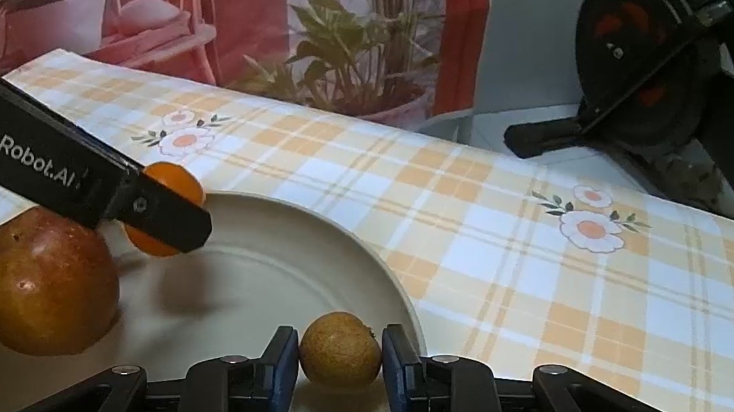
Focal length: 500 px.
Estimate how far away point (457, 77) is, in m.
0.904
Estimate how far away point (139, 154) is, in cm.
32.3
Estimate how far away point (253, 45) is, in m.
0.711
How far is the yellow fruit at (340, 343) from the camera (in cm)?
14.9
